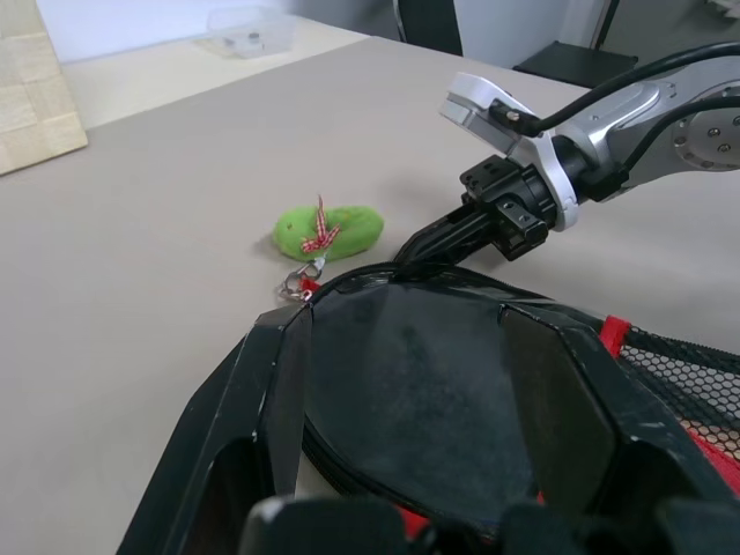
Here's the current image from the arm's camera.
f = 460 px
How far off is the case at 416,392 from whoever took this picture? 24.3 cm.
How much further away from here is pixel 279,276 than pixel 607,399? 25.7 cm.
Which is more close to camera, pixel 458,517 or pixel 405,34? Pixel 458,517.
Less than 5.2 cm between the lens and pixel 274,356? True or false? False.
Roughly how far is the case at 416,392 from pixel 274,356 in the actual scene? 18.2 cm.
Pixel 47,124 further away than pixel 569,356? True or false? True.
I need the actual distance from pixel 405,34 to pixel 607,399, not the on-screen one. 100.3 cm.
